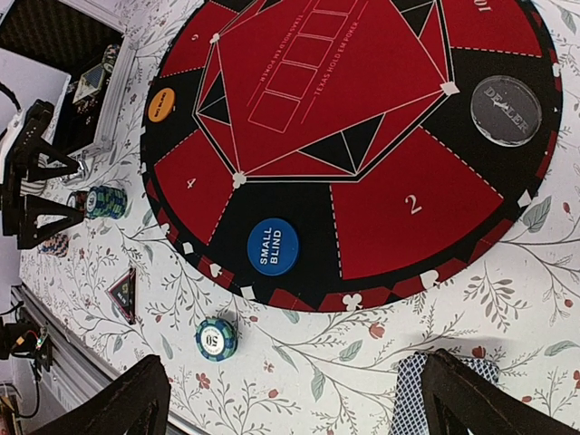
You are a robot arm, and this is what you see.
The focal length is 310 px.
Checking: how far is point (349, 33) from my camera right now? Tell me briefly.
=> About 26.4 centimeters.
Can you see whether point (385, 200) or point (82, 345) is farther from the camera? Tell me briefly.
=> Point (82, 345) is deeper.
Let me know whether point (101, 247) is farther from the camera than 90 centimeters. Write 1 for yes and 0 for no.
=> 0
Camera distance of point (121, 62)? Tell me briefly.
=> 40.4 centimeters from the camera.
Is point (285, 319) out past 12 centimeters from the camera? Write 1 for yes and 0 for no.
=> 1
